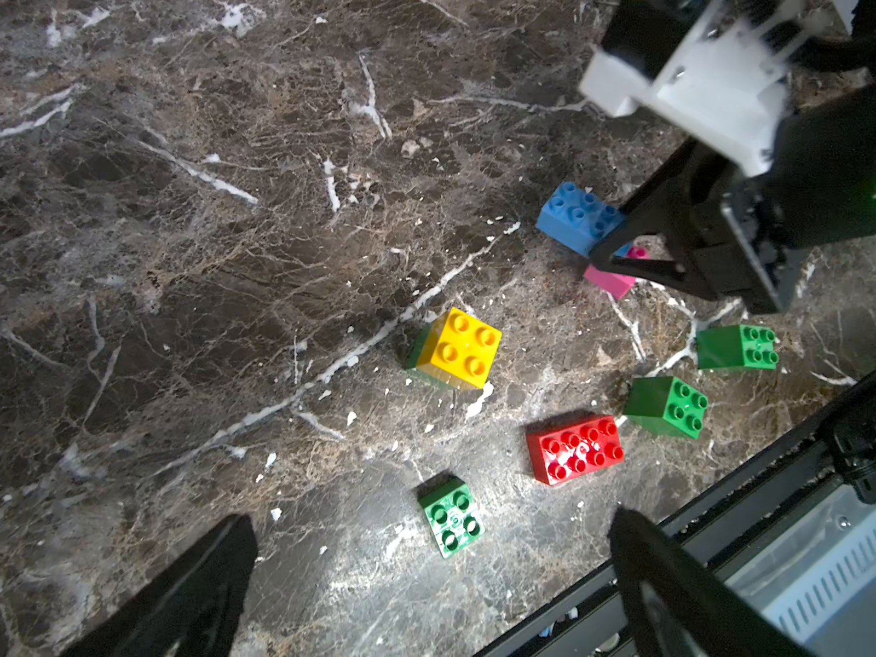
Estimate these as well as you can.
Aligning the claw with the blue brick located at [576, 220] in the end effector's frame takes 9.8 cm to the right and 3.4 cm up.
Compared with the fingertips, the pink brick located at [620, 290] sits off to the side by 15.2 cm to the right.
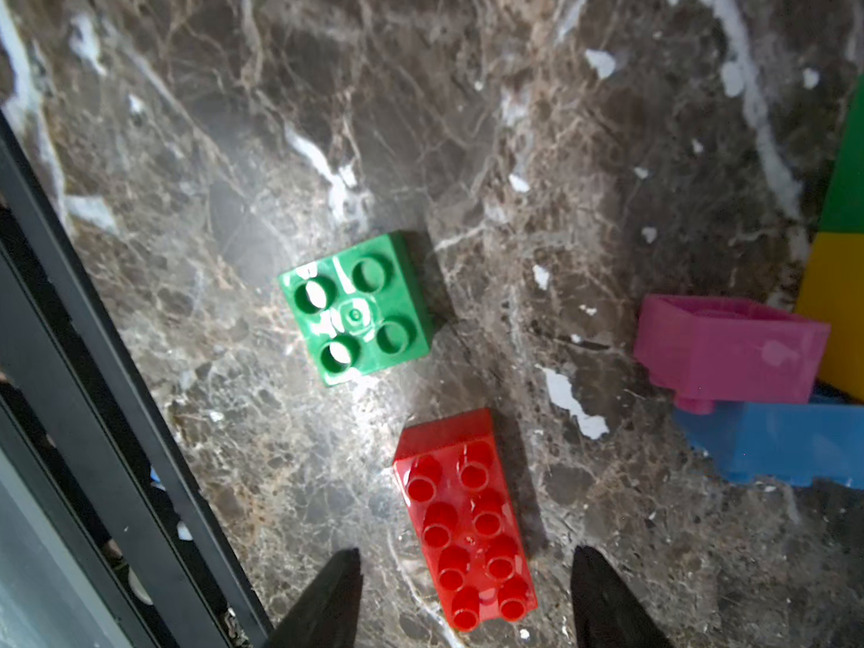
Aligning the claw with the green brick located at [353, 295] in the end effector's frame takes 2.8 cm to the left and 5.2 cm up.
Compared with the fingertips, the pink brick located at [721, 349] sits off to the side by 6.2 cm to the right.
